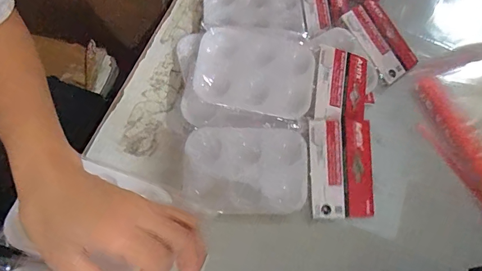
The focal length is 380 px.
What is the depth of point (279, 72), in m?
0.397
